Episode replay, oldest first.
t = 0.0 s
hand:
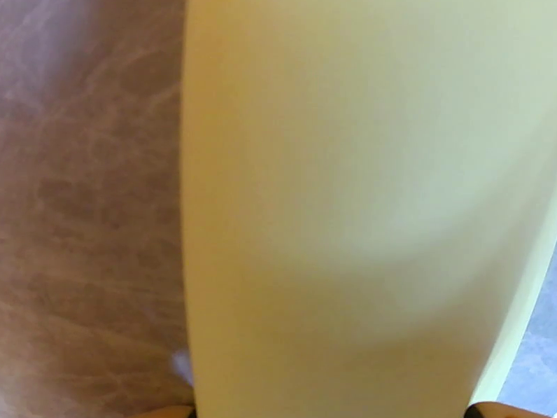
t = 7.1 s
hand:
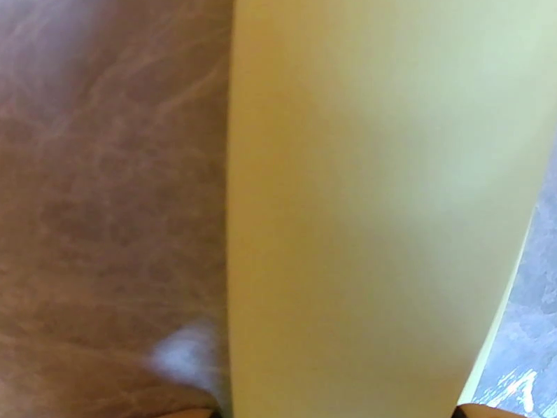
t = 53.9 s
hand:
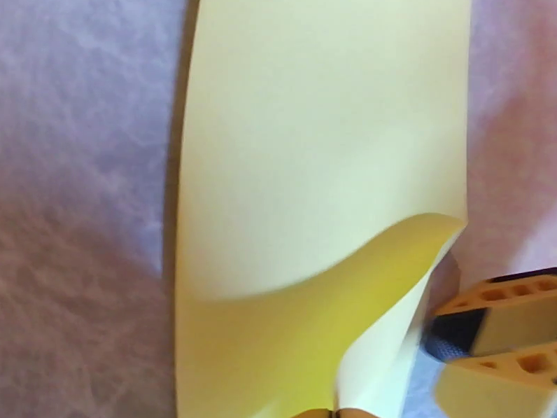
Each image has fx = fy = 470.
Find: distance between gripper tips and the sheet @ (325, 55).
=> 73 millimeters.
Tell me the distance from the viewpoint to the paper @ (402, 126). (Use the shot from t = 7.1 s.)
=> 49 millimeters.
